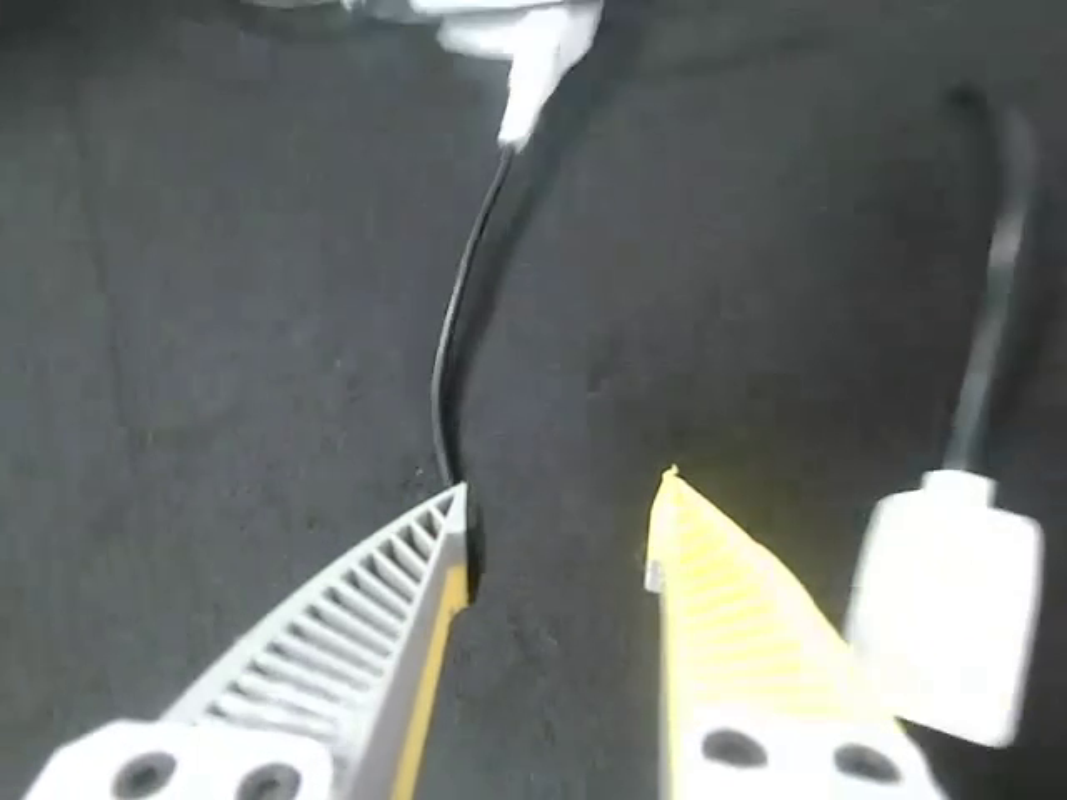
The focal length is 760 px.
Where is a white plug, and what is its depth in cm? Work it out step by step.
Position in the image: (946, 587)
Edge pixels: (923, 724), (966, 473)
Size in the image = √((966 − 923)² + (724 − 473)²) = 255 px
Actual size ≈ 5.5 cm
Depth = focal length × actual size ÷ size in the image = 760 × 5.5 ÷ 255 = 16.4 cm
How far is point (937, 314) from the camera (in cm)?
19.8
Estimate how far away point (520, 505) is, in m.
0.199
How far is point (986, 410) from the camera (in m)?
0.189
